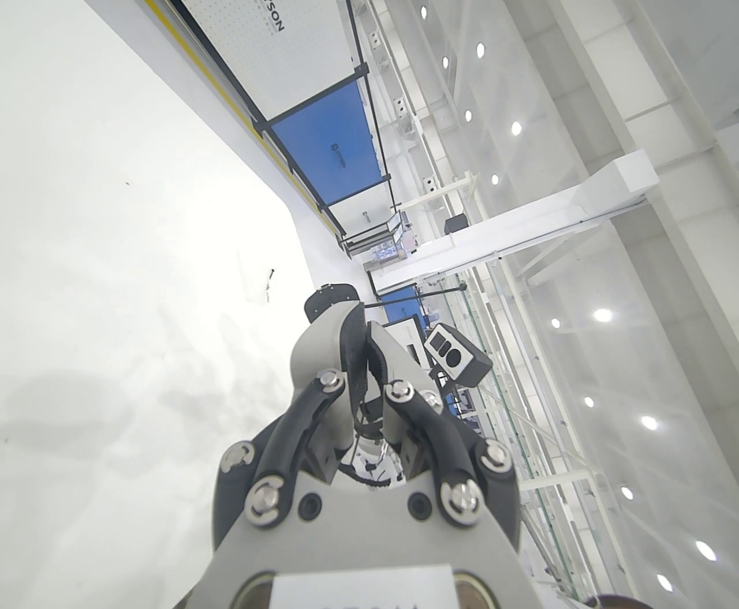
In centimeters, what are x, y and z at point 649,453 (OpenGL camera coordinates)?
(305.9, -154.5, -268.5)

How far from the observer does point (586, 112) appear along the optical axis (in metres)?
2.447

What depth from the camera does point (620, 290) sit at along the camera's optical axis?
2.588 metres

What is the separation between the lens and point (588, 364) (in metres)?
3.211

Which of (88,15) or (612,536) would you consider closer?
(88,15)

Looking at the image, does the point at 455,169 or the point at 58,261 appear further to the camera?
the point at 455,169

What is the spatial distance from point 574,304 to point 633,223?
3.827 ft

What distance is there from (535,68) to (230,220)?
13.153 ft

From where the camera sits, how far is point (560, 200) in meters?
2.555

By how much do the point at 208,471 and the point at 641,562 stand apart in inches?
215.76

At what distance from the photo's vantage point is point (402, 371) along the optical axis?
0.097 m

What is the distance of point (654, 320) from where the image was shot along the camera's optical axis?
2325mm

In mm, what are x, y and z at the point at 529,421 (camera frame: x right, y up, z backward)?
(2849, -1931, -4295)

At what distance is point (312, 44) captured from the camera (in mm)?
1601

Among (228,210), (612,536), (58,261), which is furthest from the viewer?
(612,536)

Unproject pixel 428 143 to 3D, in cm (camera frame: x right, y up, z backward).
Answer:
(120.2, 285.7, -447.1)

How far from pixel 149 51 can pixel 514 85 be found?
12.024 feet

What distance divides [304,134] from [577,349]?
4.031 metres

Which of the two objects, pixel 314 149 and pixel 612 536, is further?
pixel 612 536

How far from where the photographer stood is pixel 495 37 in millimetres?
3075

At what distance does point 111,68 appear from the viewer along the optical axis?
0.274 meters

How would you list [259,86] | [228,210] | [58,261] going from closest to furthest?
1. [58,261]
2. [228,210]
3. [259,86]

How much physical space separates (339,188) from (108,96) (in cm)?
274.5
